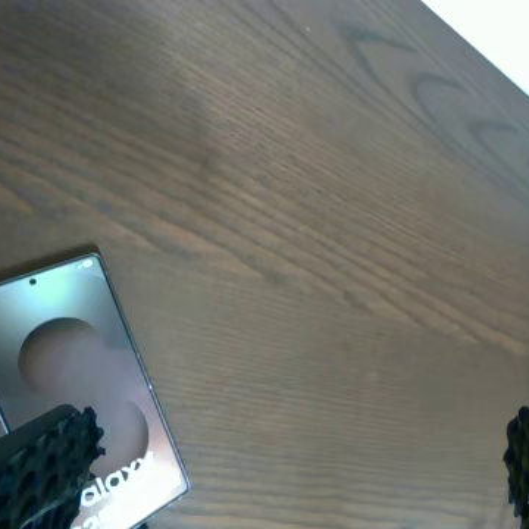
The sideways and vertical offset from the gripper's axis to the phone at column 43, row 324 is 14.6 cm left and 7.6 cm down.
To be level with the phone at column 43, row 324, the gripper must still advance 15.5 cm.
